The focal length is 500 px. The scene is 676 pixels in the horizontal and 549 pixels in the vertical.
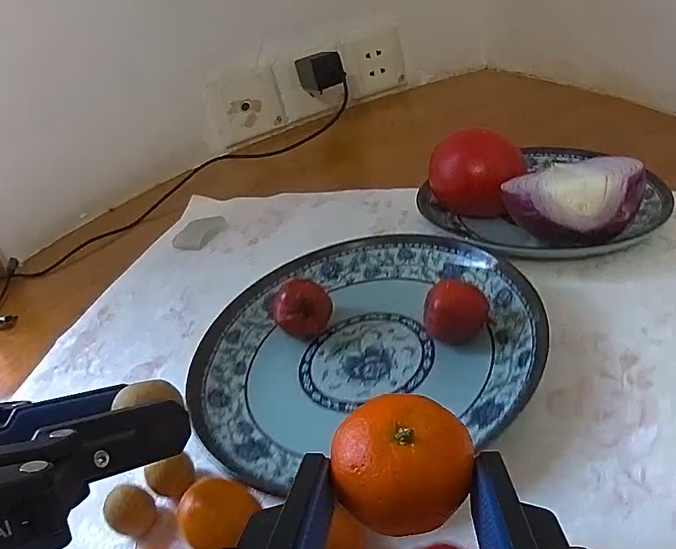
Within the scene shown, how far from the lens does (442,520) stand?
0.335 ft

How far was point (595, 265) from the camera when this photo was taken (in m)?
0.26

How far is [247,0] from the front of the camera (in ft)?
1.82

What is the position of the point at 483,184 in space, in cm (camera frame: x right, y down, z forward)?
(8.9, -5.7, 30.1)

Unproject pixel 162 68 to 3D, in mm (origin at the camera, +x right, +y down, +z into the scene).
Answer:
(-219, -255, 554)

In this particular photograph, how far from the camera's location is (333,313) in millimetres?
277

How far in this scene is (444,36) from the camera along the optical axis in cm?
67.1

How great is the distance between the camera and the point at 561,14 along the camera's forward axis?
530 millimetres

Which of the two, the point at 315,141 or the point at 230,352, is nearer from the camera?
the point at 230,352

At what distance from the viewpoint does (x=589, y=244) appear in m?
0.24

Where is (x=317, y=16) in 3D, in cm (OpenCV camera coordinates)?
(-3.6, -34.0, 59.7)

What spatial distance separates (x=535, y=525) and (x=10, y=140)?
0.65 meters

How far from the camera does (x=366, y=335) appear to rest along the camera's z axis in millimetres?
254

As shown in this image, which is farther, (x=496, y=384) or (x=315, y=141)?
(x=315, y=141)

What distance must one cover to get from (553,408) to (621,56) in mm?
488

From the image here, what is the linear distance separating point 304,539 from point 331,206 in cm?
34.4

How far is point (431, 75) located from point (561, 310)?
1.815 ft

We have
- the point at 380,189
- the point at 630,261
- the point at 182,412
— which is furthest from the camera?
the point at 380,189

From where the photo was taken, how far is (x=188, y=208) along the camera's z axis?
0.49 m

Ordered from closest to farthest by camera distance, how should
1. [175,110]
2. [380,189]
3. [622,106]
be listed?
[380,189] < [622,106] < [175,110]

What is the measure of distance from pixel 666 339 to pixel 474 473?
0.16m

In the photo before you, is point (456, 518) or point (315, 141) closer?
point (456, 518)

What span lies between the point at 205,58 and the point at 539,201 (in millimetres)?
482
